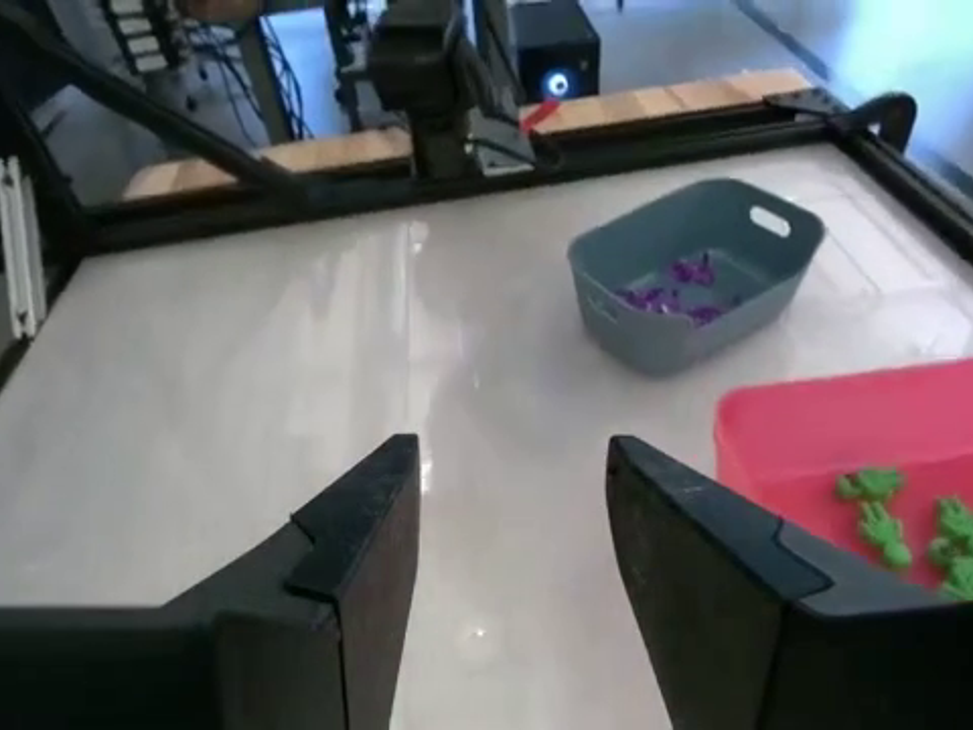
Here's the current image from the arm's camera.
### Suppose this photo were printed on window glass so it reads correctly from indoors. Seen from outdoors, is the green trinkets at [886, 536] to the right or left of the purple trinkets at [694, 272]?
left

### If you push the green trinkets at [886, 536] toward the centre of the photo, on which side of it are you, right or left?
right

### If you spun the picture half a turn, which of the purple trinkets at [694, 272] or the green trinkets at [886, 536] would sit higher in the frame?
the green trinkets

